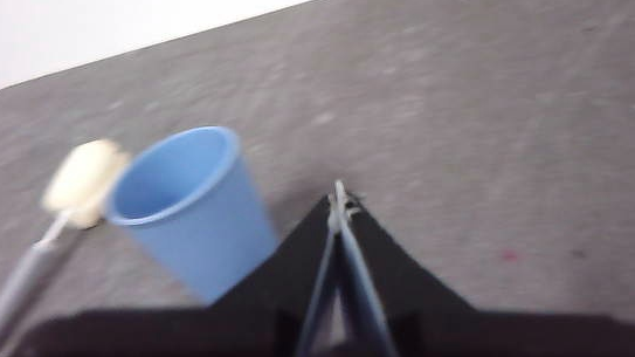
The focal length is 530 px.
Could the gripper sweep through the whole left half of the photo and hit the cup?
Yes
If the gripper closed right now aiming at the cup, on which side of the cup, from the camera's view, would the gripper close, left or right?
Right
